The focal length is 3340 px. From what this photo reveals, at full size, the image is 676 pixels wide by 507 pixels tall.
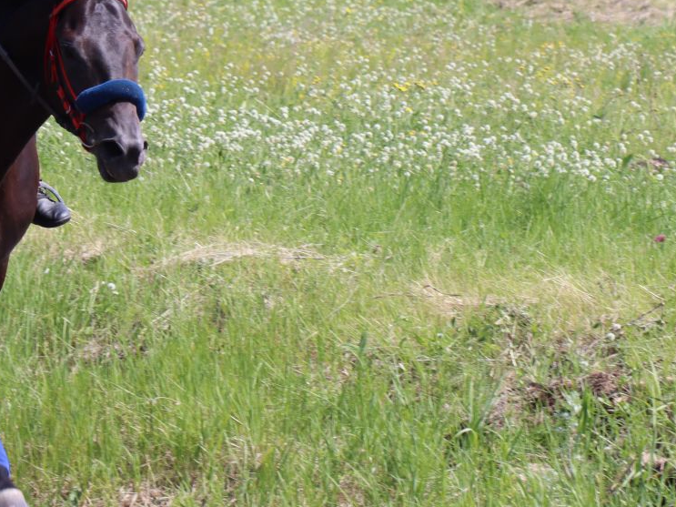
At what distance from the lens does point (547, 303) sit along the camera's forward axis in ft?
52.8

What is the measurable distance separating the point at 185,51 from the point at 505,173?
40.5ft

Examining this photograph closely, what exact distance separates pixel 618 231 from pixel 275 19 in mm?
20805

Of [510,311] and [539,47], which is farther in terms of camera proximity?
[539,47]

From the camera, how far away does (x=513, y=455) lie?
526 inches

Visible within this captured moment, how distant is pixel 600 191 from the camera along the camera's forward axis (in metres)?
20.3

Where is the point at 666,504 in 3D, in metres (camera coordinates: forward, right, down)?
(12.68, 1.24, 0.95)

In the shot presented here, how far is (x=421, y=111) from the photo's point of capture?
89.1ft

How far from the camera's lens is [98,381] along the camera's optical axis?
15167mm

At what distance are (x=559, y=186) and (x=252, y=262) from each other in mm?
3148

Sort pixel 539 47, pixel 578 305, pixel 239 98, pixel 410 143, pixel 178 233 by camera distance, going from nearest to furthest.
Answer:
pixel 578 305 → pixel 178 233 → pixel 410 143 → pixel 239 98 → pixel 539 47

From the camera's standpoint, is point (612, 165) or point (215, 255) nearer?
point (215, 255)

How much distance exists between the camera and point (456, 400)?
1431 centimetres

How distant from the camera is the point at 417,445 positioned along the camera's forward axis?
13269 millimetres

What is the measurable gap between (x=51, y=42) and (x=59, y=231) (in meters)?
7.83

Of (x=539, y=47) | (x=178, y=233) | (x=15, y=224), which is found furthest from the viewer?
(x=539, y=47)

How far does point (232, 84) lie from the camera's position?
95.1ft

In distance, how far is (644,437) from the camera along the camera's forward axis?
43.9ft

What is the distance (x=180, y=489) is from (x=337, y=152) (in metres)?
8.93

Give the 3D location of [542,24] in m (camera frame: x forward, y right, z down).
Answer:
(42.77, 2.62, -2.94)

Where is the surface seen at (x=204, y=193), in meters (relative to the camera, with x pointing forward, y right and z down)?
(20.76, -0.83, -0.37)

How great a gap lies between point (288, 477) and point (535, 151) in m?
9.29

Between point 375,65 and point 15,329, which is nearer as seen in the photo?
point 15,329
